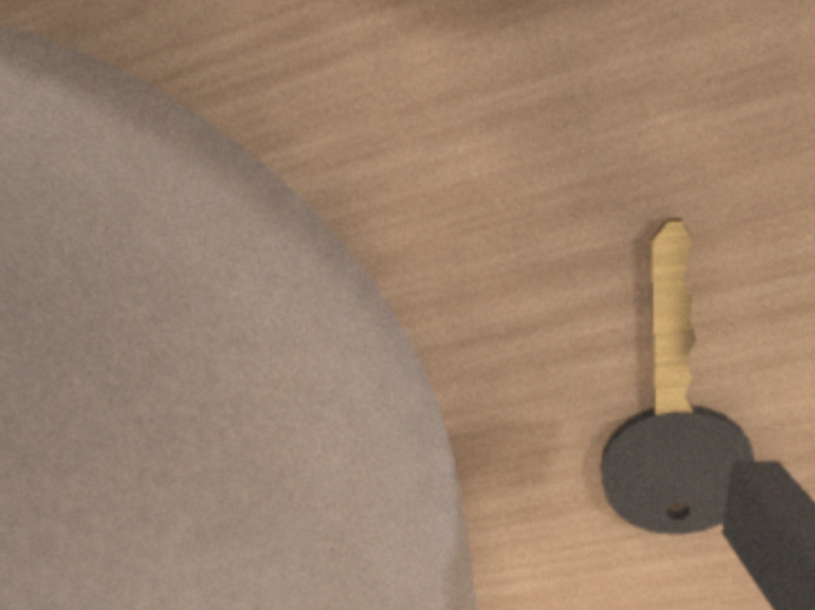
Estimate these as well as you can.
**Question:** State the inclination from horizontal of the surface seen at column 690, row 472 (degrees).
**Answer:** 0°.

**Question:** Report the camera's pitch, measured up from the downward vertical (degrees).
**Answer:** 26°.

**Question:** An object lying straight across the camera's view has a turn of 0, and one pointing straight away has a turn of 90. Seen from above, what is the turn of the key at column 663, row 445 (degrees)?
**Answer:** 73°.

